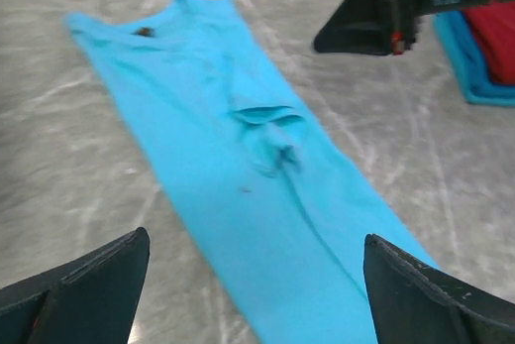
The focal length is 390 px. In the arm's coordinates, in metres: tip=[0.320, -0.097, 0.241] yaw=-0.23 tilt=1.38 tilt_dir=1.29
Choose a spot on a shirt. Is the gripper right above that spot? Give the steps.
Shirt: pixel (253, 183)
Going straight down, the gripper lands at: (192, 332)
Offset right in the picture ≈ 0.046 m
Offset up in the picture ≈ 0.151 m
Picture right, in the arm's axes = (cos(yaw), sin(yaw)) = (cos(-0.23), sin(-0.23)) = (0.974, -0.228)
Picture up, in the arm's axes = (-sin(yaw), cos(yaw)) = (0.228, 0.974)
Move = offset right × picture right + offset up × picture up = 0.046 × (0.974, -0.228) + 0.151 × (0.228, 0.974) = (0.079, 0.137) m
New position = tip + move = (0.320, -0.097) + (0.079, 0.137) = (0.399, 0.040) m
Distance to move = √(0.079² + 0.137²) = 0.158 m
Lined up (within 0.02 m)? 0.158 ≥ 0.02, so no
